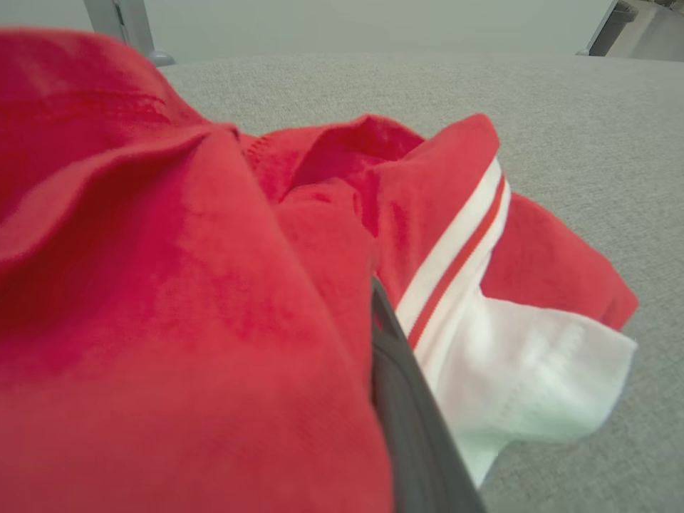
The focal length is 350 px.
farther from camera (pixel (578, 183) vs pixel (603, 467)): Pixel (578, 183).
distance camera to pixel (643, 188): 20 cm.
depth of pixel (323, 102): 23 cm.
